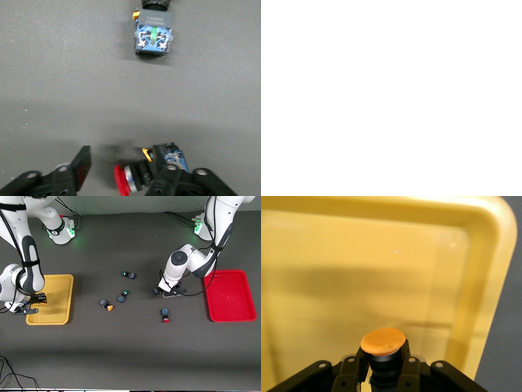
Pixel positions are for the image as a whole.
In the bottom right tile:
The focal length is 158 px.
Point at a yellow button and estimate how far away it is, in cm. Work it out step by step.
Pixel: (383, 342)
Edge pixels: (361, 341), (404, 341)
Span in pixels = 404 − 361 = 43 px
Real span ≈ 3.7 cm
Depth = focal length × real span / span in pixels = 158 × 3.7 / 43 = 13.6 cm
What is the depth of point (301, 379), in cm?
9.8
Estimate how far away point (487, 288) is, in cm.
13.7
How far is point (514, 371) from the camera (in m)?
0.195
